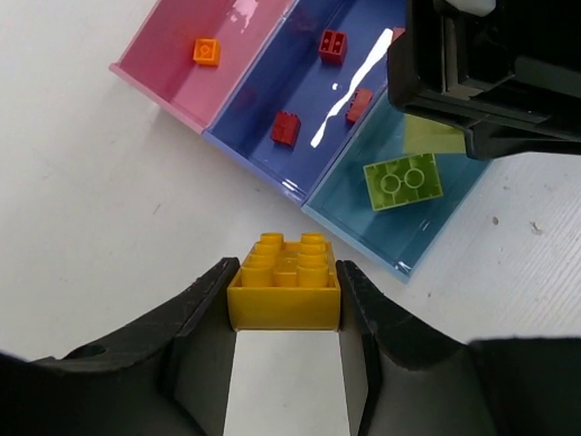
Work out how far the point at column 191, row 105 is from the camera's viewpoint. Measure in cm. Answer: 33.8 cm
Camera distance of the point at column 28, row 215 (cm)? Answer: 36.1 cm
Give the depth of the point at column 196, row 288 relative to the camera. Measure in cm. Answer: 11.6 cm
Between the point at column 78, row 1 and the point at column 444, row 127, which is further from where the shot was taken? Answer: the point at column 78, row 1
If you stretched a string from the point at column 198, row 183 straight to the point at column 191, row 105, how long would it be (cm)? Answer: 5.9 cm
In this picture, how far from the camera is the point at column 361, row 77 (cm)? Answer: 31.7 cm
